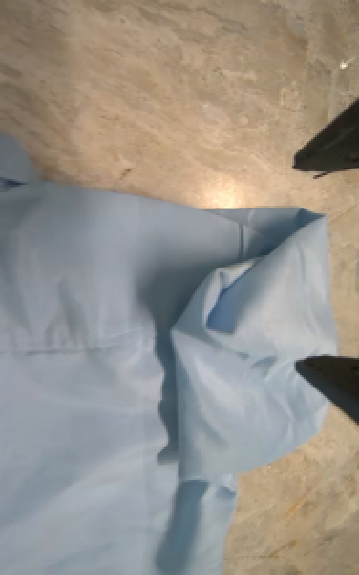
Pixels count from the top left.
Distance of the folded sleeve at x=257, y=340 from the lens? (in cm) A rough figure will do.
Looks like 19 centimetres.

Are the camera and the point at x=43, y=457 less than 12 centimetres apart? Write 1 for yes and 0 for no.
0

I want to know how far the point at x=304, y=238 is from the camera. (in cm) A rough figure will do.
Around 21 centimetres.

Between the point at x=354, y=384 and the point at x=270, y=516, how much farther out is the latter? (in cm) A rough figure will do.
23 centimetres farther.

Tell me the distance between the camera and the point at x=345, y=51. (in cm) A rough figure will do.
The camera is 22 centimetres from the point at x=345, y=51.

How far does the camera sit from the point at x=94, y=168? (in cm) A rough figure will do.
Somewhere near 18 centimetres.

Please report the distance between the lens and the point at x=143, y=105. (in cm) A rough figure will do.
It's 18 centimetres away.

